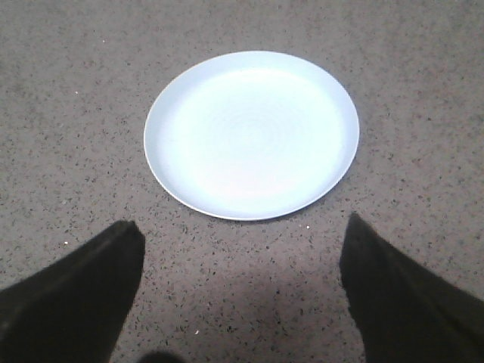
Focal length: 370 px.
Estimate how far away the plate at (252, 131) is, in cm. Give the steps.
True size ≈ 18.3 cm
Edges: (144, 135), (358, 135)
Size in the image = 358 − 144 = 214 px
Depth = focal length × true size ÷ size in the image = 370 × 18.3 ÷ 214 = 31.6 cm
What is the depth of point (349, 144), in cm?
31.1
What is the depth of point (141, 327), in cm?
25.7
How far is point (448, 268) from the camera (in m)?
0.26
